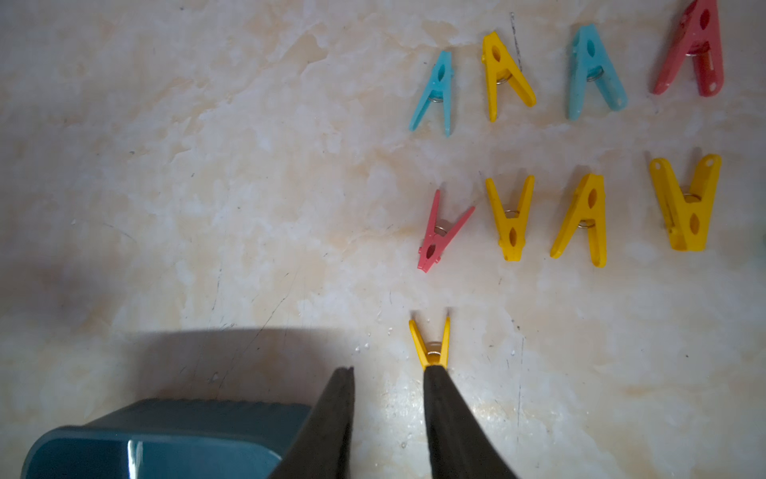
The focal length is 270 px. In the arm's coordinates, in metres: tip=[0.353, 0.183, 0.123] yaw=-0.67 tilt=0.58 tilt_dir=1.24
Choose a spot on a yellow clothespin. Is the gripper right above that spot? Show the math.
Yellow clothespin: pixel (687, 208)
Spot straight below the gripper: (416, 321)
Offset right in the image ≈ 0.165 m
Offset up in the image ≈ 0.072 m
Image right, in the arm's axes = (cos(yaw), sin(yaw)) = (cos(-0.67), sin(-0.67)) = (0.784, -0.621)
Image up, in the arm's axes = (-sin(yaw), cos(yaw)) = (0.621, 0.784)
Move = offset right * image right + offset up * image up = 0.165 * (0.784, -0.621) + 0.072 * (0.621, 0.784) = (0.174, -0.046) m
Goal = tip + move = (0.353, 0.183) + (0.174, -0.046) = (0.527, 0.137) m
Distance to move = sqrt(0.174^2 + (-0.046)^2) = 0.180 m
Lined up (within 0.02 m)? 0.180 >= 0.02, so no
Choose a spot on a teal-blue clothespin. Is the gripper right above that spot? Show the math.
Teal-blue clothespin: pixel (437, 92)
Spot straight below the gripper: (416, 321)
Offset right in the image ≈ 0.018 m
Offset up in the image ≈ 0.158 m
Image right, in the arm's axes = (cos(yaw), sin(yaw)) = (cos(-0.67), sin(-0.67)) = (0.784, -0.621)
Image up, in the arm's axes = (-sin(yaw), cos(yaw)) = (0.621, 0.784)
Move = offset right * image right + offset up * image up = 0.018 * (0.784, -0.621) + 0.158 * (0.621, 0.784) = (0.112, 0.113) m
Goal = tip + move = (0.353, 0.183) + (0.112, 0.113) = (0.465, 0.296) m
Distance to move = sqrt(0.112^2 + 0.113^2) = 0.159 m
Lined up (within 0.02 m)? 0.159 >= 0.02, so no
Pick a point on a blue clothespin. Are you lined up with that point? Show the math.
Blue clothespin: pixel (591, 64)
Spot straight below the gripper: (416, 321)
Offset right in the image ≈ 0.117 m
Offset up in the image ≈ 0.162 m
Image right, in the arm's axes = (cos(yaw), sin(yaw)) = (cos(-0.67), sin(-0.67)) = (0.784, -0.621)
Image up, in the arm's axes = (-sin(yaw), cos(yaw)) = (0.621, 0.784)
Move = offset right * image right + offset up * image up = 0.117 * (0.784, -0.621) + 0.162 * (0.621, 0.784) = (0.192, 0.054) m
Goal = tip + move = (0.353, 0.183) + (0.192, 0.054) = (0.545, 0.237) m
Distance to move = sqrt(0.192^2 + 0.054^2) = 0.199 m
Lined up (within 0.02 m)? 0.199 >= 0.02, so no
